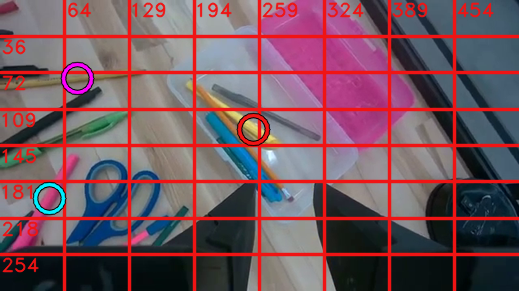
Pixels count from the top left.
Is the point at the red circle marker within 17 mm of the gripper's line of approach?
no
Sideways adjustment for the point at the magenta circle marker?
left 220 mm
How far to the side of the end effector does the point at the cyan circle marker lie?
left 222 mm
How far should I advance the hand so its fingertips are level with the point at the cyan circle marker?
130 mm
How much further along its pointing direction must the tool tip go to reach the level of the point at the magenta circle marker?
211 mm
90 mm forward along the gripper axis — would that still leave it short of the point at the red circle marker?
yes
